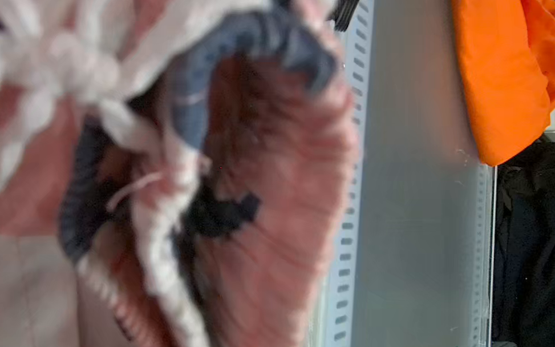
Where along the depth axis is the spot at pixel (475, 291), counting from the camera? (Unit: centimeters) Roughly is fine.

Approximately 60 centimeters.

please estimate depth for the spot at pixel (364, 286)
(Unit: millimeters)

That's 334 millimeters.

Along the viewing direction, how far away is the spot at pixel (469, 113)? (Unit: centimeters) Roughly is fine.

About 54 centimeters from the camera.

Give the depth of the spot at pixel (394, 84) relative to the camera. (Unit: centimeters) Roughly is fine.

It's 36 centimeters away.

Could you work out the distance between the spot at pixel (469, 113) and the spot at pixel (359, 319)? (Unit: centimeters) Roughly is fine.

Approximately 32 centimeters.

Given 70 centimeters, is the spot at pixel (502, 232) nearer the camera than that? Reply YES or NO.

NO

